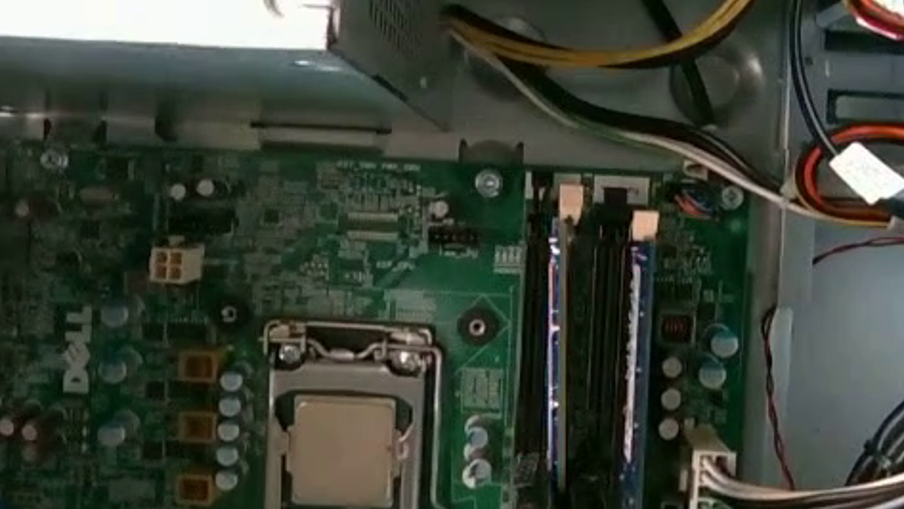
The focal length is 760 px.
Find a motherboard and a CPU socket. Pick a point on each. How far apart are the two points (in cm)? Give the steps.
Motherboard: at (236, 366), depth ≈ 22.6 cm
CPU socket: at (350, 385), depth ≈ 22.3 cm
Gap across the image ≈ 3.6 cm
Depth gap = 22.6 - 22.3 = 0.3 cm
Distance = sqrt(gap across the image^2 + depth gap^2) = sqrt(3.6^2 + 0.3^2) = 3.6 cm
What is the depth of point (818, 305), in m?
0.241
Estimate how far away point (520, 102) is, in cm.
23.6
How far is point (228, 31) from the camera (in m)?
0.086
